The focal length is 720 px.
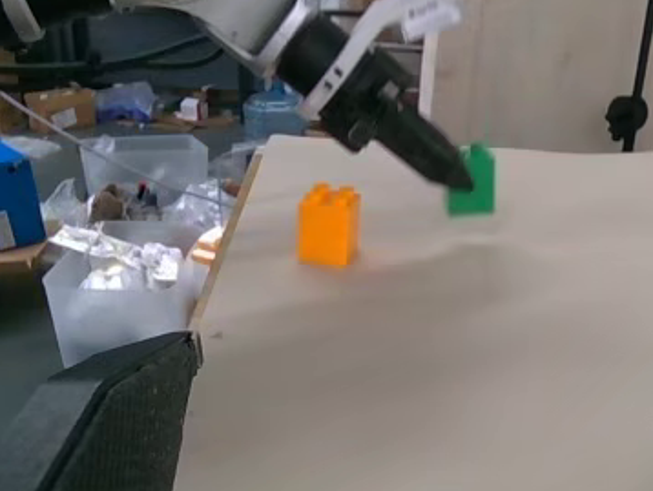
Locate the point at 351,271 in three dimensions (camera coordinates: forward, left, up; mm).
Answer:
(440, -15, -15)

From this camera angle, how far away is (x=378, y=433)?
297 mm

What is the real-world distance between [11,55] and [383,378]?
0.940ft

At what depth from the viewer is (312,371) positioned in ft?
1.12

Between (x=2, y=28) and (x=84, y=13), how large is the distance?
0.131ft

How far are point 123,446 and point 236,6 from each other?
0.36 meters

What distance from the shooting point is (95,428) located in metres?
0.07

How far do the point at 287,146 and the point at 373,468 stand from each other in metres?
0.43

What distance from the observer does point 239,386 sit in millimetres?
327

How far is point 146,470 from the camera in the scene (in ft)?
0.28

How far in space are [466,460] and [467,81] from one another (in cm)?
93.5

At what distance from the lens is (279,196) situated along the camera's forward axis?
553 millimetres

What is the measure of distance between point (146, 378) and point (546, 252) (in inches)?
16.88

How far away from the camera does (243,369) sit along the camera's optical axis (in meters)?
0.34

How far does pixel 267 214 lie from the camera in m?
0.52

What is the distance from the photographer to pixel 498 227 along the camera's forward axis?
0.52 metres

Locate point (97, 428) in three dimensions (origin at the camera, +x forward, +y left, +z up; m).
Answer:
(0.073, 0.022, -0.018)

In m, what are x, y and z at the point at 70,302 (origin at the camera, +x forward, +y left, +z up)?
(1.455, 0.490, -0.110)
